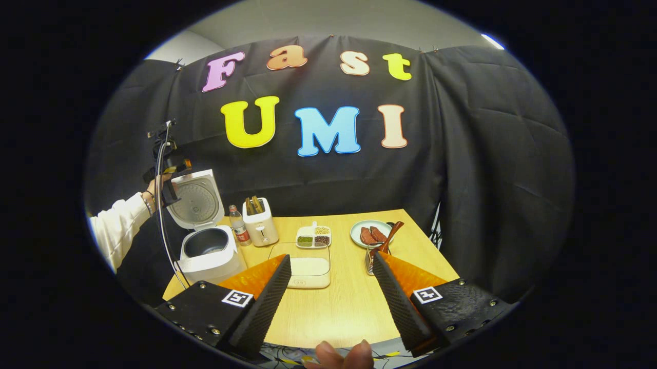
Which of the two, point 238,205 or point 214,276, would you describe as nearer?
point 214,276

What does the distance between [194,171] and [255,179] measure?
0.43m

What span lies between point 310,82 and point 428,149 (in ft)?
2.74

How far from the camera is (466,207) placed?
2.207ft

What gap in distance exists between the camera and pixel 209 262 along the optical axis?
12.76 inches

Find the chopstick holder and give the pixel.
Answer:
[371,259]

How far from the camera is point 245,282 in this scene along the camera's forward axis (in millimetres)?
86

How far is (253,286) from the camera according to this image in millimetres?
82

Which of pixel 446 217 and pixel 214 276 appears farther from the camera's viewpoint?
pixel 446 217

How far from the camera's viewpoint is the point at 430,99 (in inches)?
30.41

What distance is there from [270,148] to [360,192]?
22.89 inches

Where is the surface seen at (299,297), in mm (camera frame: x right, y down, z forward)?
(-97, 390, 407)

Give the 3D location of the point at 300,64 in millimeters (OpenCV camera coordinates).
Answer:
(-165, -780, 656)

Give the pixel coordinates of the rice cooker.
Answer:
(207, 251)

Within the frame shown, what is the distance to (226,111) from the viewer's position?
2.210 ft

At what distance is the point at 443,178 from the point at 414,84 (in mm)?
711

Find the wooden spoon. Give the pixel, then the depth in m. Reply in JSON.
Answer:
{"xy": [388, 237], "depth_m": 0.507}

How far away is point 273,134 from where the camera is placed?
781 millimetres

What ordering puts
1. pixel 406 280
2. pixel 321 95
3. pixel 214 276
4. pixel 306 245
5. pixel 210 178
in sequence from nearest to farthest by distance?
pixel 406 280
pixel 214 276
pixel 210 178
pixel 306 245
pixel 321 95

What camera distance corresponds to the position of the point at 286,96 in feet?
2.36
